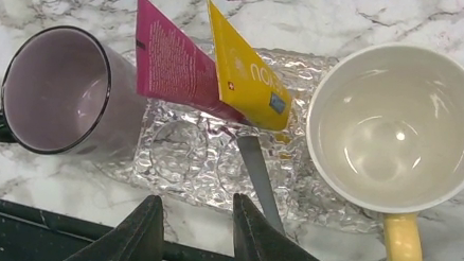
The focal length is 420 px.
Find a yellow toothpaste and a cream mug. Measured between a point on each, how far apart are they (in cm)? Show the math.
Yellow toothpaste: pixel (249, 85), depth ~ 19.5 cm
Cream mug: pixel (397, 132), depth ~ 28.1 cm
Offset across the image ~ 11.0 cm
Depth offset = 28.1 - 19.5 = 8.6 cm
Straight-line distance = sqrt(offset across the image**2 + depth offset**2) = sqrt(11.0**2 + 8.6**2) = 14.0 cm
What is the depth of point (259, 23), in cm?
33.4
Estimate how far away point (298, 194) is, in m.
0.305
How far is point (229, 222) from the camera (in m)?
0.320
